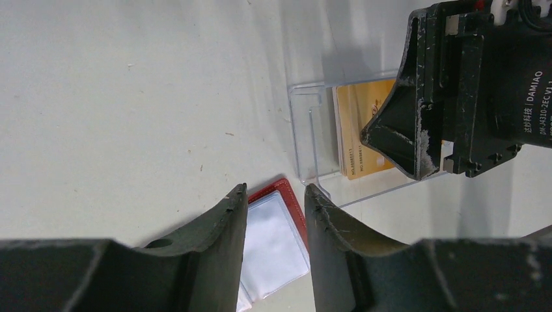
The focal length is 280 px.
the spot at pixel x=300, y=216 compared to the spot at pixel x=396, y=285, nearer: spot at pixel x=396, y=285
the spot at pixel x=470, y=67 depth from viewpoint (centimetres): 14.0
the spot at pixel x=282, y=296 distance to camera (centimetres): 29.4
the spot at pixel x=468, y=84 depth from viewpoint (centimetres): 14.3
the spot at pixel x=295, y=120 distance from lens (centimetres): 25.9
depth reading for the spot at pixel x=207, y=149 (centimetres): 23.8
